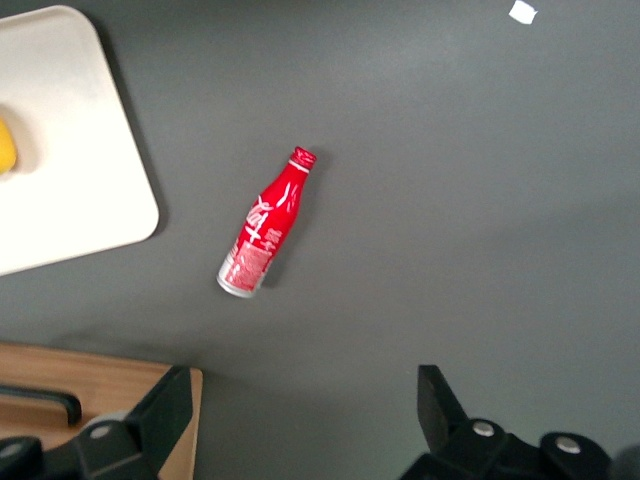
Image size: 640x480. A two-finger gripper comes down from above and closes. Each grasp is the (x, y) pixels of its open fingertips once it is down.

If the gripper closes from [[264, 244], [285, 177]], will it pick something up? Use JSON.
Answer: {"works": false, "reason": "too_narrow"}

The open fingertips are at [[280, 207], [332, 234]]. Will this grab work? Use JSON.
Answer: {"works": false, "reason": "finger_hits_object"}

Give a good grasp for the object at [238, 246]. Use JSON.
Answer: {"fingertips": [[242, 207], [296, 235]]}

